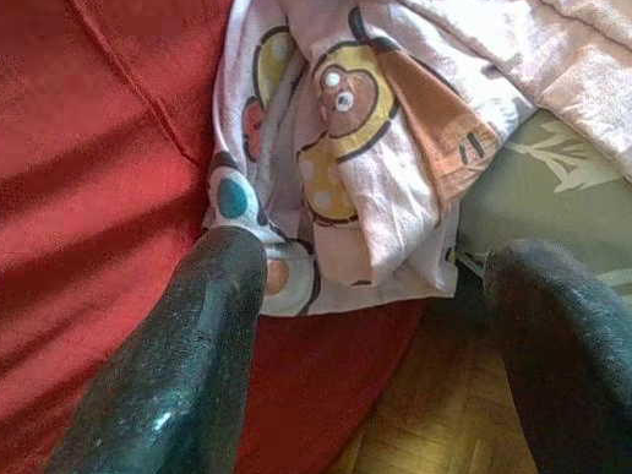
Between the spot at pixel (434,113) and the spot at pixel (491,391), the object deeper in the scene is the spot at pixel (491,391).
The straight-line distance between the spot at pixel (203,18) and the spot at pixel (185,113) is 6 centimeters.
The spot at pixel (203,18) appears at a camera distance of 33 centimeters.
